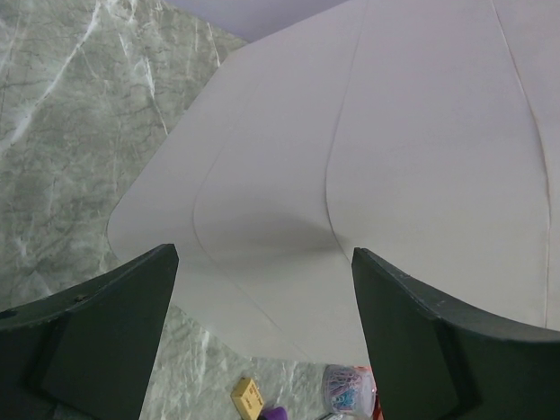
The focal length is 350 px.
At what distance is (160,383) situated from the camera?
0.25 m

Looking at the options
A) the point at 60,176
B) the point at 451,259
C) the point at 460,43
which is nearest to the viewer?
the point at 451,259

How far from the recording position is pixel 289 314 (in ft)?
0.73

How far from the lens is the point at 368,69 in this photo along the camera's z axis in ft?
0.63

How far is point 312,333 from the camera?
0.778 ft

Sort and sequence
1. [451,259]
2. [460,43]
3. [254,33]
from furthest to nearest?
[254,33] > [460,43] > [451,259]

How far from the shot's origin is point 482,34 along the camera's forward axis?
165 millimetres

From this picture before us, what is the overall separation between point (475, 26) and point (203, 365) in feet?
0.95

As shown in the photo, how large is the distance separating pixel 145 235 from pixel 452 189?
0.547 feet

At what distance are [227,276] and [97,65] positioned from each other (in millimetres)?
169

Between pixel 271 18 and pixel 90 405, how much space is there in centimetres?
38.4

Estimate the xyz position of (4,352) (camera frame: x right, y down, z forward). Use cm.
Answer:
(-4.5, 2.3, 5.6)

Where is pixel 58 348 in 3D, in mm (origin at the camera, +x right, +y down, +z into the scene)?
(-45, 28, 70)

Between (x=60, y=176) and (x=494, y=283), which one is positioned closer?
(x=494, y=283)

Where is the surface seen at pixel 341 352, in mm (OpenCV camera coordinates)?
(44, 103, 252)

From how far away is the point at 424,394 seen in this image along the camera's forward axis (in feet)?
0.26

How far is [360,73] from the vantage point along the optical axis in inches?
7.66

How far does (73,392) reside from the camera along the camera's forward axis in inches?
2.96

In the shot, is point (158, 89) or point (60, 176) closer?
point (60, 176)

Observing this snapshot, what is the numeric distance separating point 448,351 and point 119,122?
0.810 ft

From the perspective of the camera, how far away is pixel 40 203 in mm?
194

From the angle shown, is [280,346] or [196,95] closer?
[280,346]

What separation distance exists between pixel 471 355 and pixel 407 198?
0.275ft
